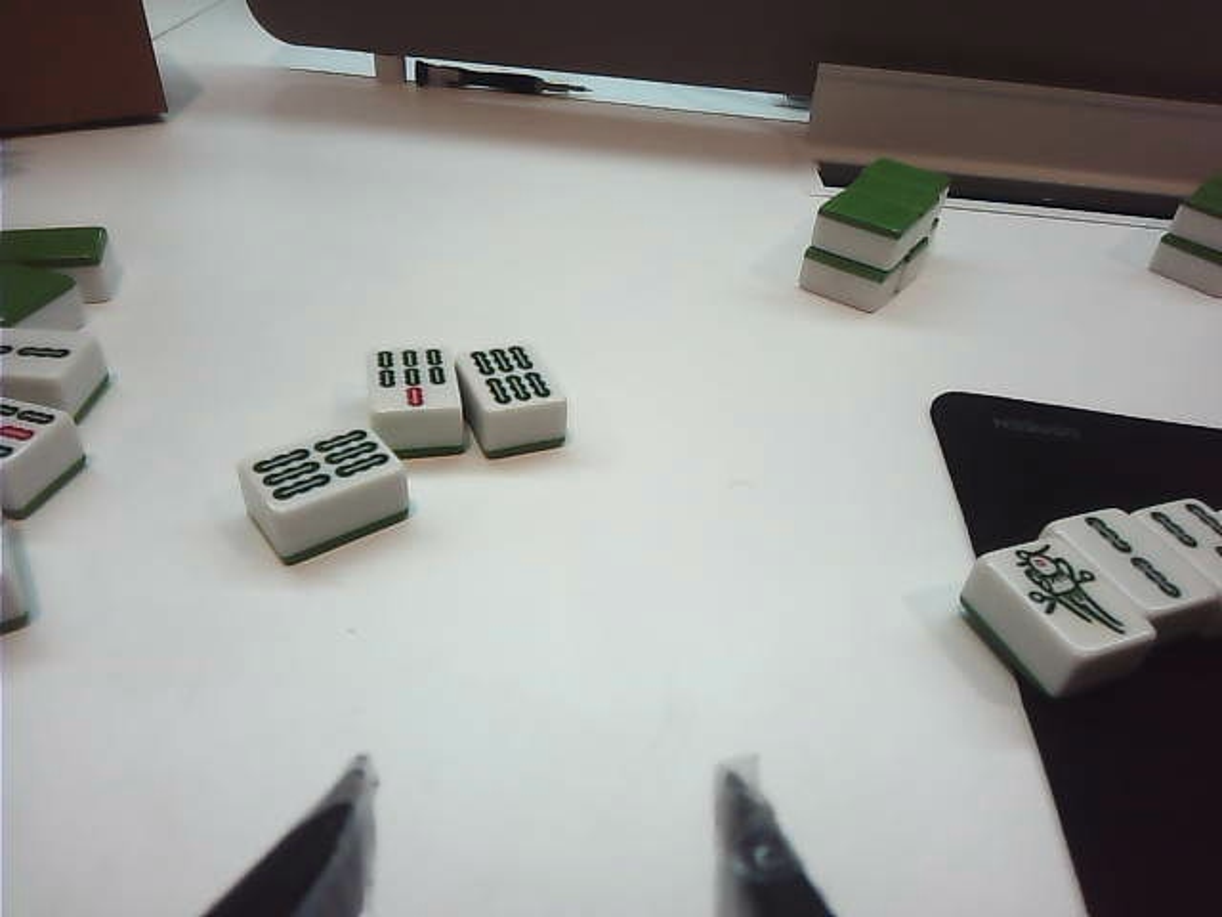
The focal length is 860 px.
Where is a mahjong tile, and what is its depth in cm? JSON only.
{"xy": [319, 491], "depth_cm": 26.7}
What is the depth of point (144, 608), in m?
0.253
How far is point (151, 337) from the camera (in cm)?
36.6
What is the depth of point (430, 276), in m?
0.431
